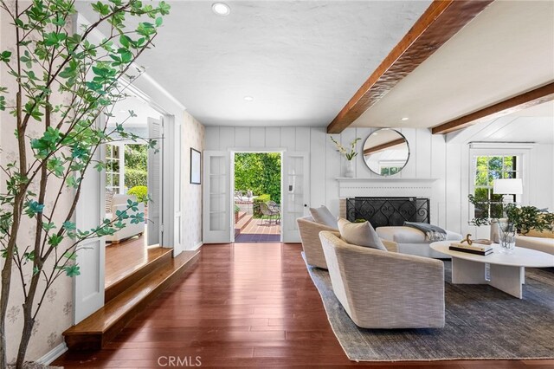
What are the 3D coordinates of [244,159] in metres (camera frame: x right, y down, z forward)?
(-1.42, -1.08, 11.82)

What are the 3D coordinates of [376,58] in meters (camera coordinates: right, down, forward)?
(0.99, -1.25, 2.68)

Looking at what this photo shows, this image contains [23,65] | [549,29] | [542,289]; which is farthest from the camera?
[542,289]

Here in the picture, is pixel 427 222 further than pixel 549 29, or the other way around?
pixel 427 222

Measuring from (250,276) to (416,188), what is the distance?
161 inches

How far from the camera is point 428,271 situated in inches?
83.9

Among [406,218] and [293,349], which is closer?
[293,349]

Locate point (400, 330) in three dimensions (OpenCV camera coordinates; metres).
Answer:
(1.03, 1.22, 2.25)

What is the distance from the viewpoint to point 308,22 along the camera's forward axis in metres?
2.11

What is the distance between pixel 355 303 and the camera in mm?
2164

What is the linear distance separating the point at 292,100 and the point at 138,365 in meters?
3.46

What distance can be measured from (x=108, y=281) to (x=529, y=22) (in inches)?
168

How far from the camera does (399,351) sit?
1.99 metres

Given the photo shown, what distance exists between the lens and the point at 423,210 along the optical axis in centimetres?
564

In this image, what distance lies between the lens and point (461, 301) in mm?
2814

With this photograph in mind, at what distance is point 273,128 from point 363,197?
2.41m

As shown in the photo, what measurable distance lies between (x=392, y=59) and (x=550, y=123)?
16.3ft

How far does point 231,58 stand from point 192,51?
14.5 inches

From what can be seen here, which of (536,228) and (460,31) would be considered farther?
(536,228)

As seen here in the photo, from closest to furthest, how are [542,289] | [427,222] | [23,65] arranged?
[23,65], [542,289], [427,222]

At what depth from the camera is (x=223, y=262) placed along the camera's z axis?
4.24 m

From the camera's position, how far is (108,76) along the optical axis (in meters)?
1.03

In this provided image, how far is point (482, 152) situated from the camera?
580 centimetres
